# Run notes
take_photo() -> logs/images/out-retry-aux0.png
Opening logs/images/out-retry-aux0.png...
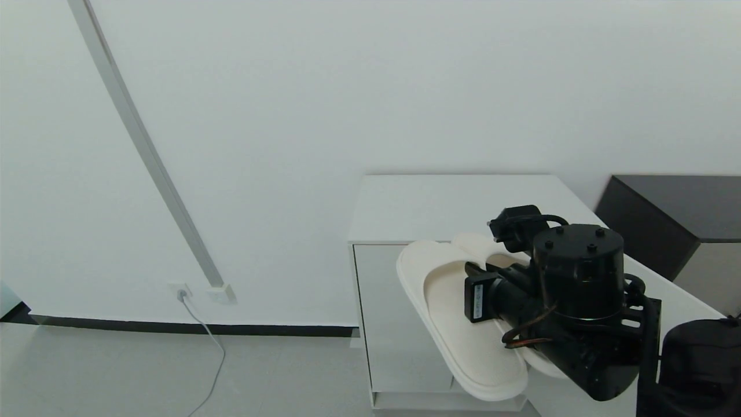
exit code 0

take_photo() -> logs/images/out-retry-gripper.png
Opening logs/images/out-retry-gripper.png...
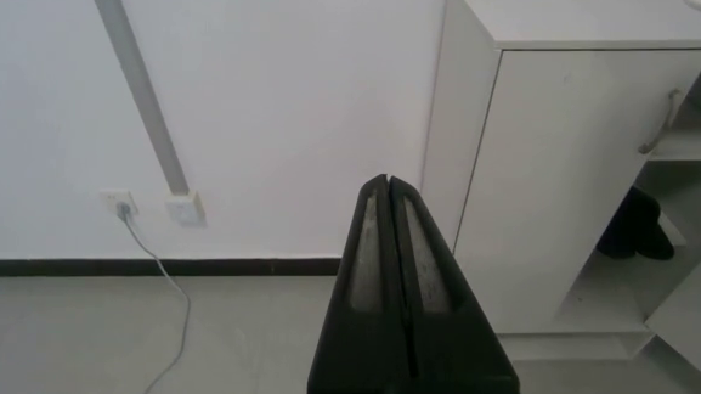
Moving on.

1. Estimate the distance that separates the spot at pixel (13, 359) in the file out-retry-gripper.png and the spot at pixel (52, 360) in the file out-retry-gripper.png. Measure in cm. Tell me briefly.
Best guess: 8.5 centimetres.
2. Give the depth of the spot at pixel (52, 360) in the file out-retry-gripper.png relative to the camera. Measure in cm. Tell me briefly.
About 85.7 centimetres.
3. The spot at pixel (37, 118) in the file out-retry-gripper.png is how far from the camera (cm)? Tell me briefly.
The depth is 72.3 centimetres.
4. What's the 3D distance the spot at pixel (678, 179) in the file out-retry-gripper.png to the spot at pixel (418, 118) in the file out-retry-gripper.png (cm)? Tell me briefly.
My estimate is 47.5 centimetres.
